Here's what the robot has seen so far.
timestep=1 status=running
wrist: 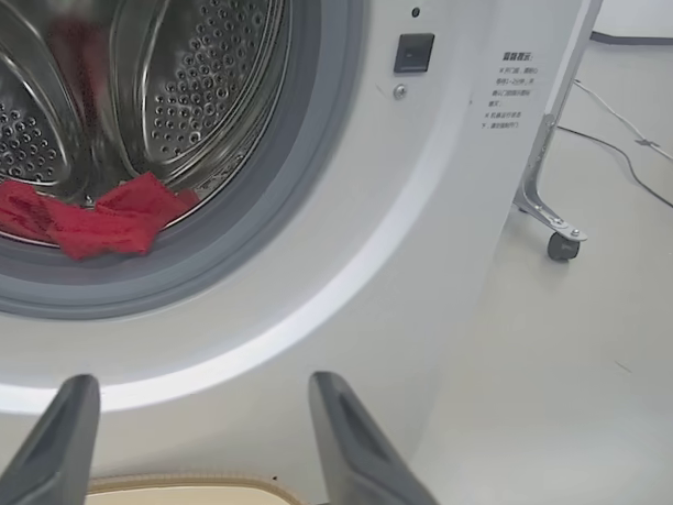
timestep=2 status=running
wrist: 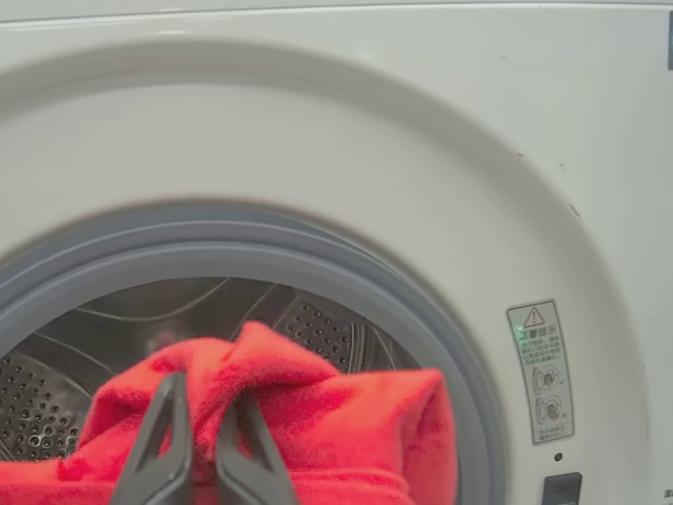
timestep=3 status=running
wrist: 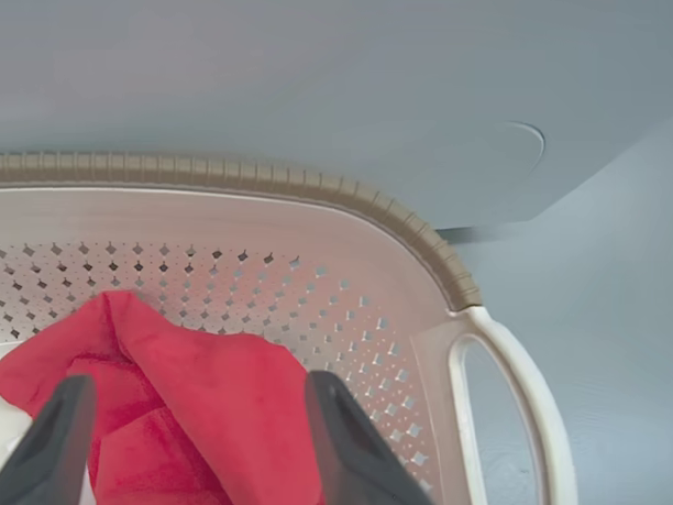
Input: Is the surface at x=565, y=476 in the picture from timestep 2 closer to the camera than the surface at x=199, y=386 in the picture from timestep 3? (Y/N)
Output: N
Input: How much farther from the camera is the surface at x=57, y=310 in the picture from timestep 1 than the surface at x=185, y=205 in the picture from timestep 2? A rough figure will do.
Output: 10 centimetres
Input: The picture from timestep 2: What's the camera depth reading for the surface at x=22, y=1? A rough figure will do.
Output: approx. 17 centimetres
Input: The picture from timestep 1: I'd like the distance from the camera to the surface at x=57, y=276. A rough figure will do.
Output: approx. 32 centimetres
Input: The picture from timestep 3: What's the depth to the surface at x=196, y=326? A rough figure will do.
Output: approx. 25 centimetres
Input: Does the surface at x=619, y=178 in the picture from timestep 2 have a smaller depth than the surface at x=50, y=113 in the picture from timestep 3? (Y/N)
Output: N
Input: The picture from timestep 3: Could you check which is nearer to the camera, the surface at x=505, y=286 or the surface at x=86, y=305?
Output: the surface at x=86, y=305
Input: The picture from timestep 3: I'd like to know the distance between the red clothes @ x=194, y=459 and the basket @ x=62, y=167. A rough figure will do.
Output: approx. 11 centimetres
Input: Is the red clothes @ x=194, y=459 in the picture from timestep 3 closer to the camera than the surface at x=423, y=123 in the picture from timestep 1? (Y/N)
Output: Y
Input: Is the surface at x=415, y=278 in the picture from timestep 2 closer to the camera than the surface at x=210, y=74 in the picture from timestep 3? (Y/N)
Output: N
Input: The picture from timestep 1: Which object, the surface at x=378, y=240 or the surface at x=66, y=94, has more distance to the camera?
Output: the surface at x=66, y=94
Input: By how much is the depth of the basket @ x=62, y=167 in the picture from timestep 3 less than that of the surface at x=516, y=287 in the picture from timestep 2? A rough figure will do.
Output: 10 centimetres
